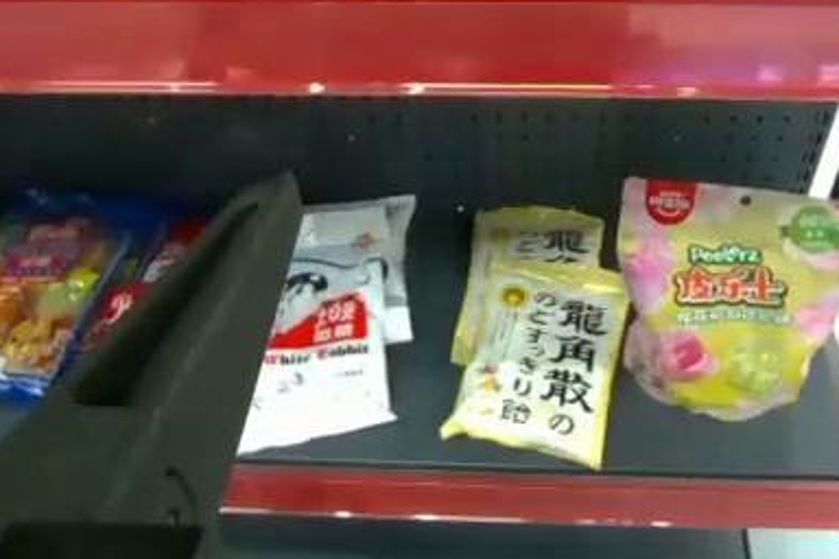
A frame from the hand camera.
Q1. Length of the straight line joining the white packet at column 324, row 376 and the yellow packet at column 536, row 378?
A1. The yellow packet at column 536, row 378 lies at a distance from the white packet at column 324, row 376 of about 17.9 centimeters.

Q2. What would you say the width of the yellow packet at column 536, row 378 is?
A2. A grasp on the yellow packet at column 536, row 378 requires a jaw opening of about 11.5 centimeters.

